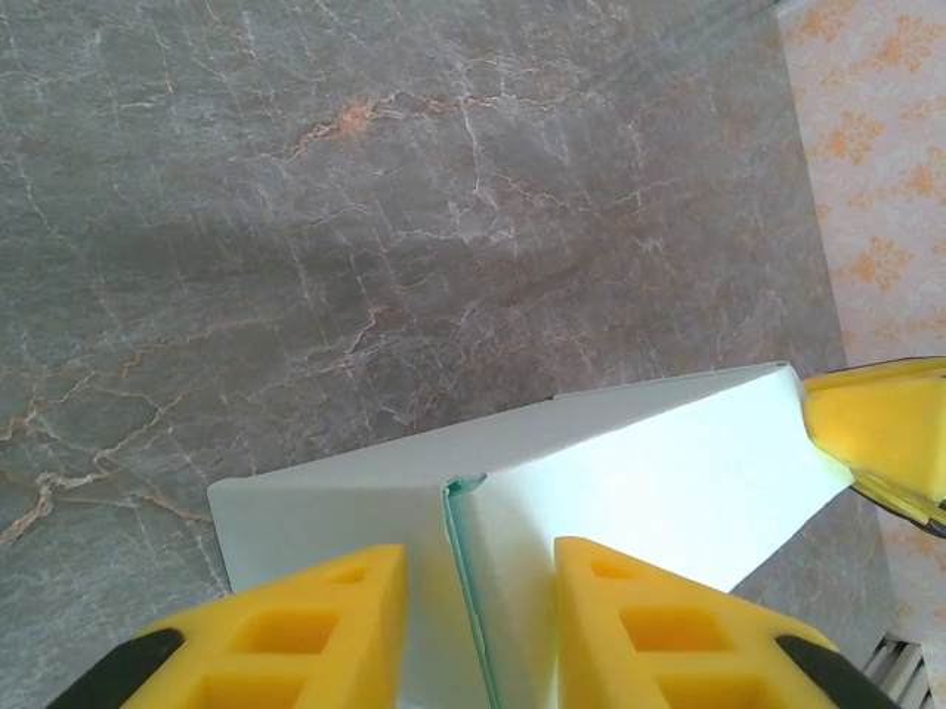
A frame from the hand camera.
<question>how much distance between gripper fingers and the box at <651, 473></question>
<answer>Around 46 millimetres, I'd say.</answer>
